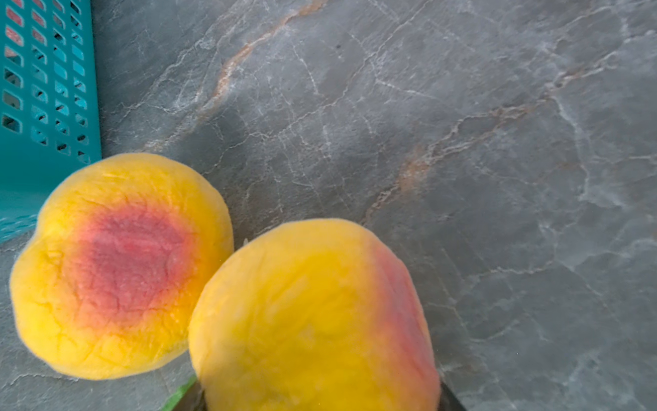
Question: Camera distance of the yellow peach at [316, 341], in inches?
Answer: 3.2 inches

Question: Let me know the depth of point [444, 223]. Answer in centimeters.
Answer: 14.3 centimeters

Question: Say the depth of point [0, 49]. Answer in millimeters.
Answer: 136 millimeters

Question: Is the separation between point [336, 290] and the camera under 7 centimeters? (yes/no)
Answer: no

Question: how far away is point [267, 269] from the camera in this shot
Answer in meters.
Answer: 0.087 meters

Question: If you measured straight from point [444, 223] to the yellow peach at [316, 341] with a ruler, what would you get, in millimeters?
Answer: 83 millimeters

